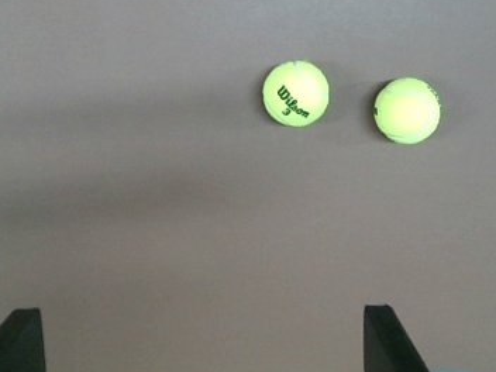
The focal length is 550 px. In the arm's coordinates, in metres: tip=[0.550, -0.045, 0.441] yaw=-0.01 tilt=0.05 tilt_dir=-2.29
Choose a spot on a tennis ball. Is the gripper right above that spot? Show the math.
Tennis ball: pixel (295, 90)
Going straight down, the gripper lands at: (237, 112)
Error right in the picture ~ 0.058 m
Error up in the picture ~ 0.029 m
Picture right, in the arm's axes = (cos(yaw), sin(yaw)) = (cos(-0.01), sin(-0.01)) = (1.000, -0.010)
Picture up, in the arm's axes = (-sin(yaw), cos(yaw)) = (0.010, 1.000)
Move = error right * picture right + error up * picture up = 0.058 * (1.000, -0.010) + 0.029 * (0.010, 1.000) = (0.058, 0.028) m
New position = tip + move = (0.550, -0.045) + (0.058, 0.028) = (0.608, -0.017) m
Length of the move = sqrt(0.058**2 + 0.028**2) = 0.064 m
Lined up (within 0.02 m)? 0.064 >= 0.02, so no
